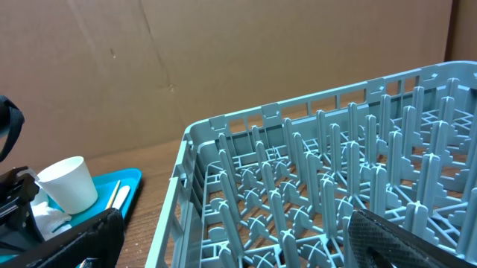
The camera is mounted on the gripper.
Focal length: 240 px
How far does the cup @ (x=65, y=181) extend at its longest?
9.8 cm
